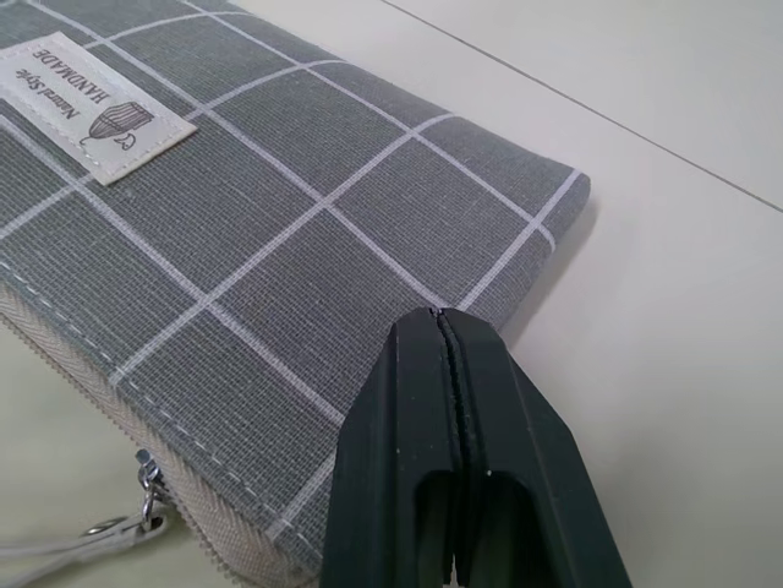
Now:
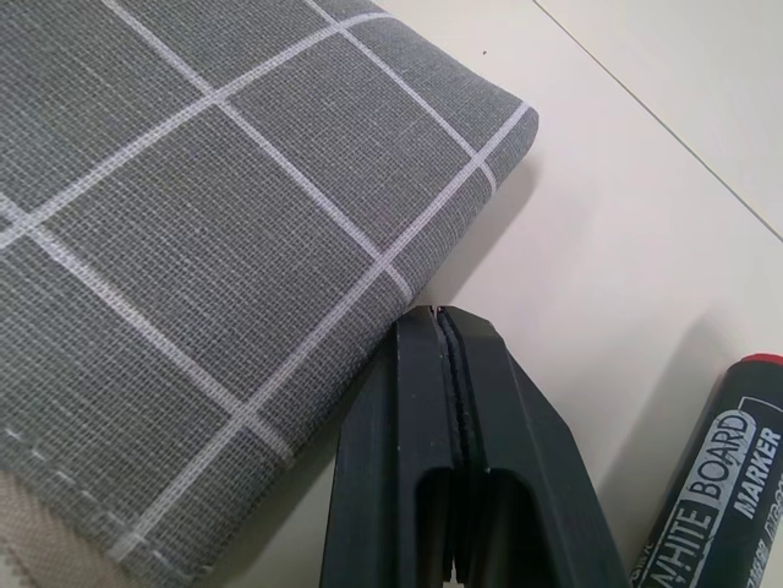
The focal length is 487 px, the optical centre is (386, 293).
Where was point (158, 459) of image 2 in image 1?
moved
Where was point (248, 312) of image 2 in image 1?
moved
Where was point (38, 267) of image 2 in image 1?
moved
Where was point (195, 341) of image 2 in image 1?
moved
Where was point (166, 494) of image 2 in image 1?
moved
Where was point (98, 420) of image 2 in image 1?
moved
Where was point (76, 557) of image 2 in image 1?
moved
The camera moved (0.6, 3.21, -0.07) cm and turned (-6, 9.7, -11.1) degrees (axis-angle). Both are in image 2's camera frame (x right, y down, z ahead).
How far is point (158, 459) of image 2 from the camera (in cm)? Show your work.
Same point in image 1: it moved, so can't triangulate
Depth by eye ≈ 6.5 cm
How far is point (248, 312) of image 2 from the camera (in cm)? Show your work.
Same point in image 1: it moved, so can't triangulate
Depth by eye ≈ 7.4 cm
